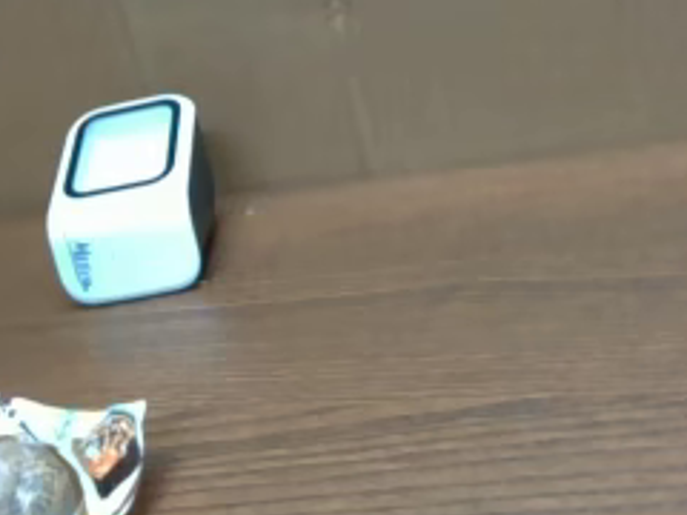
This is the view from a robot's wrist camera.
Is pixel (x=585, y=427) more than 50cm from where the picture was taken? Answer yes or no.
no
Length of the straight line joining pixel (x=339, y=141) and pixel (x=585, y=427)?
31.8cm
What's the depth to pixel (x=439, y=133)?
62.5cm
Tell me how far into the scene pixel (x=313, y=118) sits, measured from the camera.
63.9cm
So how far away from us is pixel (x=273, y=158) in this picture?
66.2cm
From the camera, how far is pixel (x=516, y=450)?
37.9cm
